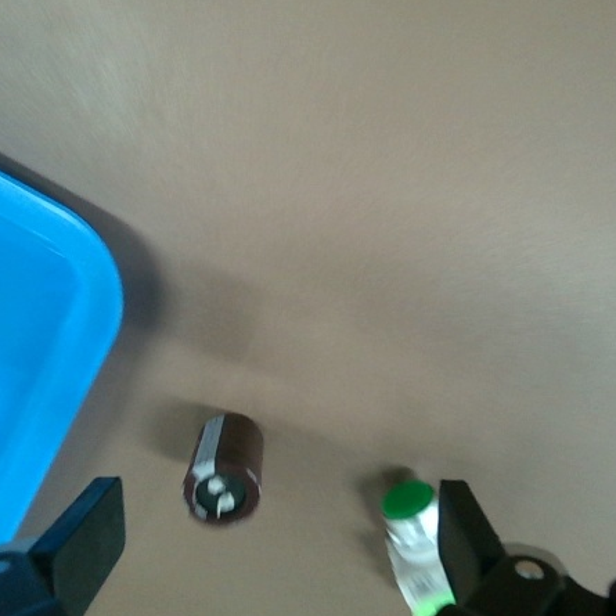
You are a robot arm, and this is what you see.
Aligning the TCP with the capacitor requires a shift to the left.
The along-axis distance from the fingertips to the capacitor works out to 35 millimeters.
